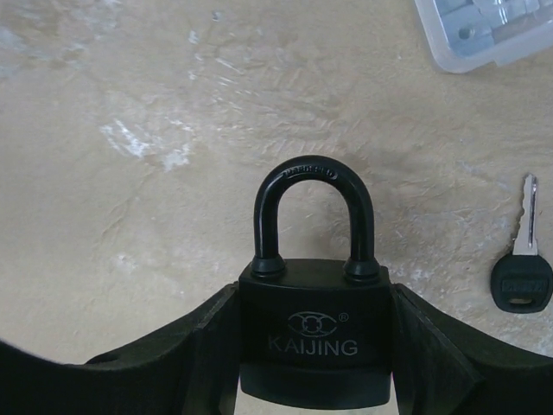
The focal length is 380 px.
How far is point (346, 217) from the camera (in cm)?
17.7
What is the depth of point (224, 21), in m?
0.164
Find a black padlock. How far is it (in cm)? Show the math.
Pixel: (316, 303)
Edges: (239, 284), (389, 281)
Apparent size = √((389 - 239)² + (284 - 281)²) = 150 px
Actual size ≈ 5.1 cm
Depth = focal length × actual size / apparent size = 380 × 5.1 / 150 = 12.9 cm
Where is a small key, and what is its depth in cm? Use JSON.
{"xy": [522, 276], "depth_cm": 16.9}
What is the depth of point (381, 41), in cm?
16.0
